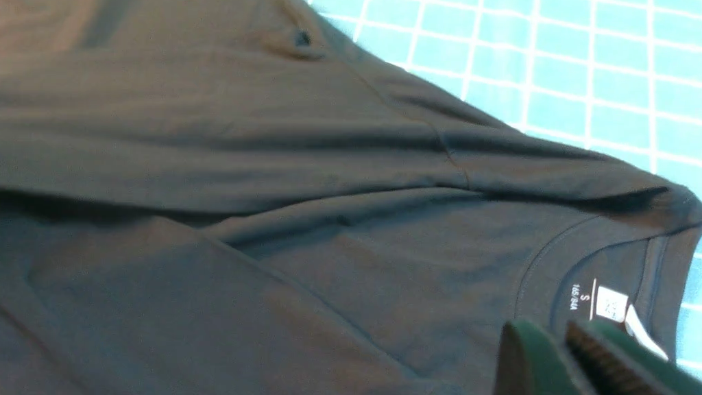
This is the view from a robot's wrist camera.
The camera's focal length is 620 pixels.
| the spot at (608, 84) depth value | 53.6 centimeters |
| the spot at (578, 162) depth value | 47.0 centimeters |
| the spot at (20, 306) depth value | 39.2 centimeters |
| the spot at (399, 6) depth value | 57.2 centimeters |
